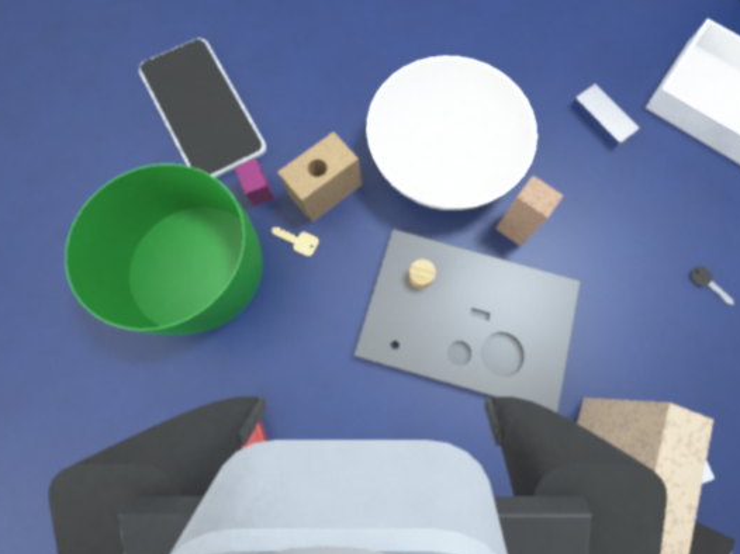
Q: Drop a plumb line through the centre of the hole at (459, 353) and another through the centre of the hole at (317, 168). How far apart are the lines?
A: around 20.6 centimeters
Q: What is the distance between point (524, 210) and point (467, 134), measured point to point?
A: around 13.4 centimeters
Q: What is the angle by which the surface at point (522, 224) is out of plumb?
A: around 0 deg
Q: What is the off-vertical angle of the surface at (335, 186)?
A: around 0 deg
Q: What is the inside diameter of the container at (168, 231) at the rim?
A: around 13.5 centimeters
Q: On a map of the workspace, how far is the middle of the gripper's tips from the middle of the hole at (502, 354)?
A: around 11.2 centimeters
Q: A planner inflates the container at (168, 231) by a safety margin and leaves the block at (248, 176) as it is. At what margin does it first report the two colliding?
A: around 1.4 centimeters
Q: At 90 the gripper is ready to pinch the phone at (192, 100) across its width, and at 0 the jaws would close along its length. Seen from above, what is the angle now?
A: around 59 deg
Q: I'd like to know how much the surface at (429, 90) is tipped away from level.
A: around 58 deg
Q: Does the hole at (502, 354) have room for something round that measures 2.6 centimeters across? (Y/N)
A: Y
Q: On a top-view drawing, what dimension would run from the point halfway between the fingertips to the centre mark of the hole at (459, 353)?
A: around 7.6 centimeters
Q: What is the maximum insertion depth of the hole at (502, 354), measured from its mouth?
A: around 0.8 centimeters
